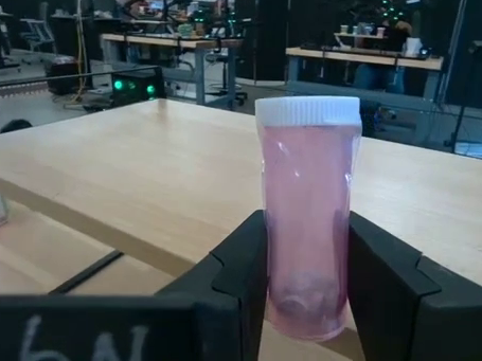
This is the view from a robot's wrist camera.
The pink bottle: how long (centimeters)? around 6.1 centimeters
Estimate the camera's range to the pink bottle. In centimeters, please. around 8.4 centimeters
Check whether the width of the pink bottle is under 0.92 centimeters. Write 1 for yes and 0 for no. 0
